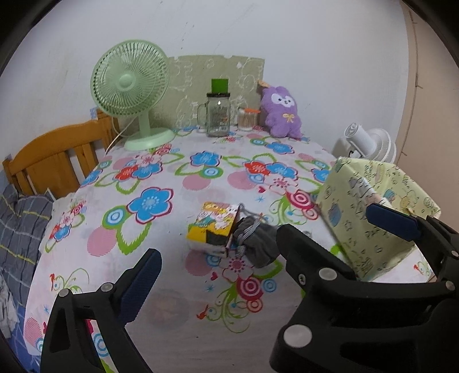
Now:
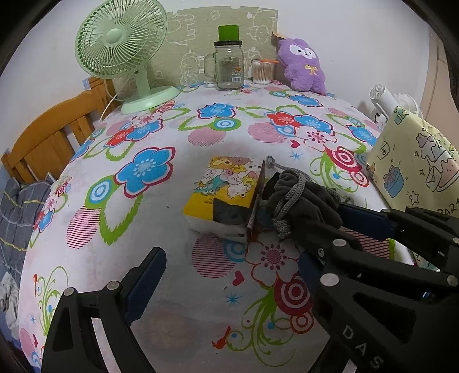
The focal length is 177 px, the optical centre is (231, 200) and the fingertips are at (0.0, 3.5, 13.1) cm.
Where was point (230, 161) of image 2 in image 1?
[217, 206]
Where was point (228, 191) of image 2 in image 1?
[215, 226]
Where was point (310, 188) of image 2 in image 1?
[262, 227]
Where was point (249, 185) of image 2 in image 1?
[228, 222]
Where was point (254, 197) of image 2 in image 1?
[231, 230]
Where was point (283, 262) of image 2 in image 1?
[242, 268]
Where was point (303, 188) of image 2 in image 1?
[255, 228]
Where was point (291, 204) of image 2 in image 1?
[245, 237]
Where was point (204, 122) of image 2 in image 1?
[195, 170]
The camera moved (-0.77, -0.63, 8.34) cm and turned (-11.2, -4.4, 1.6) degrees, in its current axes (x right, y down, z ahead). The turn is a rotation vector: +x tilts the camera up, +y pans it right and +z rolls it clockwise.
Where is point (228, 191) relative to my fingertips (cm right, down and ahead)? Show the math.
In image 1: (215, 226)
Lens distortion: small
Without the rotation = (215, 226) rotated by (11.2, 4.4, -1.6) degrees = (229, 191)
Shift in x = 229 - 228 = 1 px, too small to triangulate
Depth ≈ 13.1 cm
Right of the camera = (x - centre x) × depth / focal length = (228 - 231) × 13.1 / 177 = -0.2 cm
Down from the camera = (y - centre y) × depth / focal length = (191 - 200) × 13.1 / 177 = -0.7 cm
From the fingertips = (right, down, depth) - fingertips = (-0.2, -0.7, 13.1) - (0.0, 3.5, 13.1) = (-0.2, -4.2, 0.0) cm
Would closing now pinch that exact spot? no
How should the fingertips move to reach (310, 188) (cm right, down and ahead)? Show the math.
In image 1: (262, 227)
Lens distortion: too large to triangulate
Depth ≈ 11.8 cm
Right of the camera ≈ 5.7 cm
Down from the camera ≈ -0.9 cm
From the fingertips = (right, down, depth) - fingertips = (5.7, -0.9, 11.8) - (0.0, 3.5, 13.1) = (5.7, -4.4, -1.3) cm
Would closing now pinch that exact spot? no
